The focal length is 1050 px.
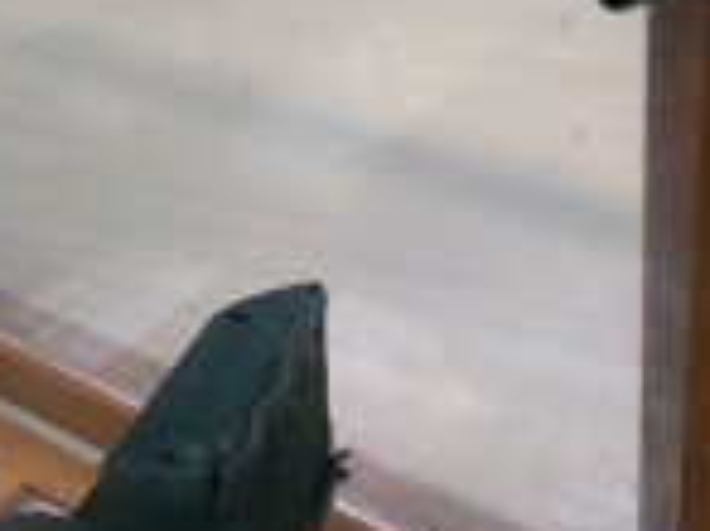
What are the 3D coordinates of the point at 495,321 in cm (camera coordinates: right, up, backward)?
(1.2, -0.5, -8.8)

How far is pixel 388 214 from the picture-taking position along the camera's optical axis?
0.089 m

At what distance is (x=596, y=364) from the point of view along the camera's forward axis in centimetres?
8.2

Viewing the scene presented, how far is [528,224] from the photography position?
7.8 cm

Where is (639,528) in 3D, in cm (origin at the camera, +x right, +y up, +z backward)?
(2.6, -2.4, -9.2)

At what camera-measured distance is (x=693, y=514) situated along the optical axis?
0.081 metres

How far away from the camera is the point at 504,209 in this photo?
0.078 metres

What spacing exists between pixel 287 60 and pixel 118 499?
0.036 m

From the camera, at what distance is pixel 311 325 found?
0.292 feet

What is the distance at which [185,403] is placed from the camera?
7.7cm

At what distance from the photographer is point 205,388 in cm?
7.9

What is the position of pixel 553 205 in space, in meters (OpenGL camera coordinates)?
(0.014, 0.004, -0.074)

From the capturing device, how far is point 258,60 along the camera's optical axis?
8.7 cm
